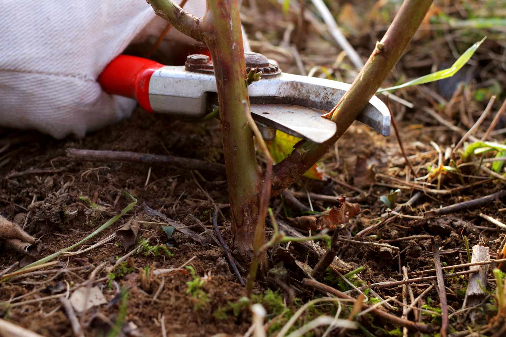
How far should the jaws open to grab the thin twig at column 141, row 159?
-> 0.4 cm.
how long the brown leaf at column 327, row 217 in real life
A. 2.8 cm
B. 5.1 cm
C. 1.6 cm
-> A
